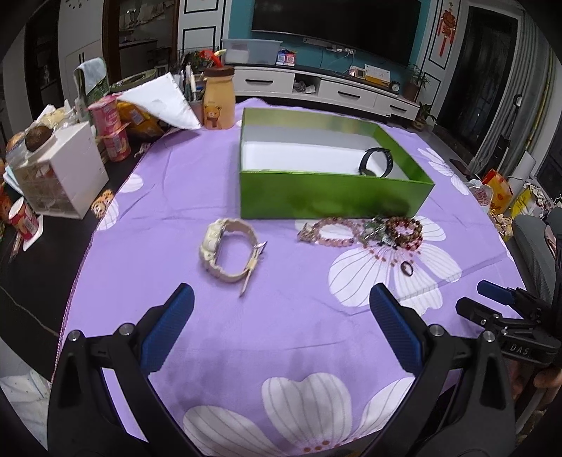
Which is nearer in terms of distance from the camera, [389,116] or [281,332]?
[281,332]

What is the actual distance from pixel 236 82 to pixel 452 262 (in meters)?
1.904

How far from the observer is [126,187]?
0.274m

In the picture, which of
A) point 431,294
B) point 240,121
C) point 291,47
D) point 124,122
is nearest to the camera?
point 431,294

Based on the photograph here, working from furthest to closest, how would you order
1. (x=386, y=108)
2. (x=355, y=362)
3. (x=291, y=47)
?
(x=386, y=108) → (x=291, y=47) → (x=355, y=362)

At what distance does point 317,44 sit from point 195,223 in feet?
7.231

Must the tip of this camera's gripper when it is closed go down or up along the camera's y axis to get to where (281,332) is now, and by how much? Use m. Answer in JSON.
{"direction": "down", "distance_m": 0.066}

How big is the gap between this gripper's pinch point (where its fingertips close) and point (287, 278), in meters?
0.092

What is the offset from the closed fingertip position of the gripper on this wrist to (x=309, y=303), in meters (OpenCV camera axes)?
(0.029, 0.045, 0.073)

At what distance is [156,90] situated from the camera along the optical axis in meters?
0.356

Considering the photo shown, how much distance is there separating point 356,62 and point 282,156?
7.068ft

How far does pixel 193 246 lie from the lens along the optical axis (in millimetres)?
228

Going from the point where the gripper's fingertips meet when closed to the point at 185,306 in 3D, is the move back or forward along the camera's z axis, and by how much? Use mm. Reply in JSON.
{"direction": "back", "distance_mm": 34}

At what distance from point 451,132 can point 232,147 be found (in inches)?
123.13

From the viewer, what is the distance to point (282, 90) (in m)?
1.643

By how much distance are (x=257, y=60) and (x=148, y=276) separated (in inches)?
74.52

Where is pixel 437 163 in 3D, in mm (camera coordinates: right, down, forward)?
(461, -173, 495)

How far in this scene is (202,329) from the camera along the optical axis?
17.1cm

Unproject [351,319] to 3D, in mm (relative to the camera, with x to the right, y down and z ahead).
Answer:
(71, 98, 195)

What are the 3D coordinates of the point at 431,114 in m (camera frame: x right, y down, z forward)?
(1.998, -1.446, 2.078)

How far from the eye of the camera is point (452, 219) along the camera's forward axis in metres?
0.331

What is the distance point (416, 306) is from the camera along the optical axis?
0.682ft

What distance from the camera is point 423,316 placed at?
0.199 metres

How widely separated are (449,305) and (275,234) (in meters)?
0.257

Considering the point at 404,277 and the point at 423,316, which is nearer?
the point at 423,316

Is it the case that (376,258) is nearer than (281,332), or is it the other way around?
(281,332)

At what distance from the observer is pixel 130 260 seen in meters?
0.201
